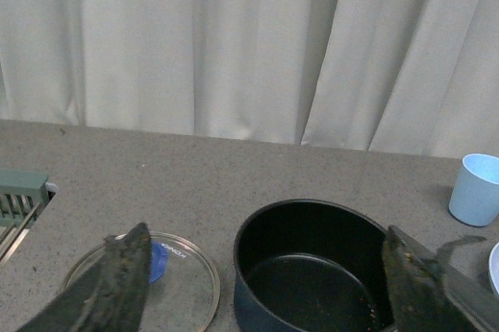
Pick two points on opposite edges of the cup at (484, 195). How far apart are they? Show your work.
True size ≈ 10.5 cm
Edge pixels: (475, 225), (497, 157)
Apparent size = √((497 - 475)² + (225 - 157)²) = 71 px
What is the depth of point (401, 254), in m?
0.09
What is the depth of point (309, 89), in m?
0.66
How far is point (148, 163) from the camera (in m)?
0.63
